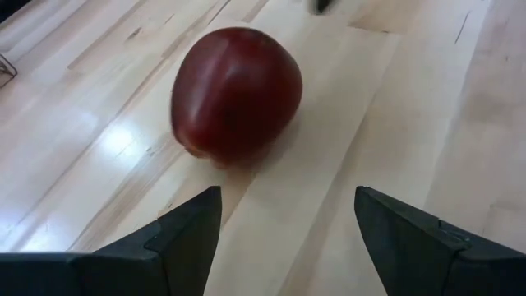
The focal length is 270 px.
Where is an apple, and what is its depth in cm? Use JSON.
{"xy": [237, 91], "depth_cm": 12.6}
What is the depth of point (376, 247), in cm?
9.0
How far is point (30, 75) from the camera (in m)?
0.294
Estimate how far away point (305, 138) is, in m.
0.171
